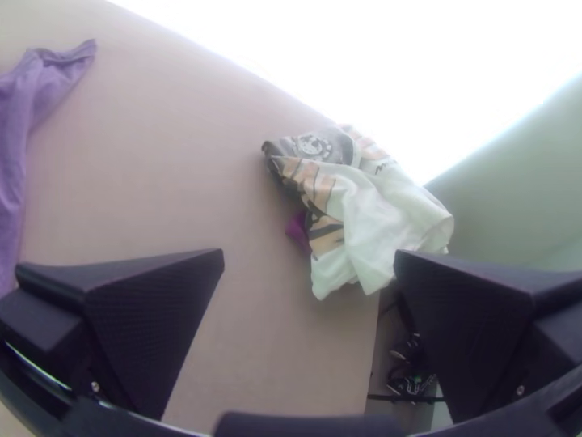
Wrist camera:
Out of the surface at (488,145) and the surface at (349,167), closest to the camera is the surface at (349,167).
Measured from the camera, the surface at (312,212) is 375 millimetres away.
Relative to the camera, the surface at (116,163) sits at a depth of 301 millimetres.
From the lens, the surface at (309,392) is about 302 millimetres away.
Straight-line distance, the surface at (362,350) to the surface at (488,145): 684 millimetres.
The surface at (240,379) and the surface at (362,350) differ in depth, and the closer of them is the surface at (240,379).
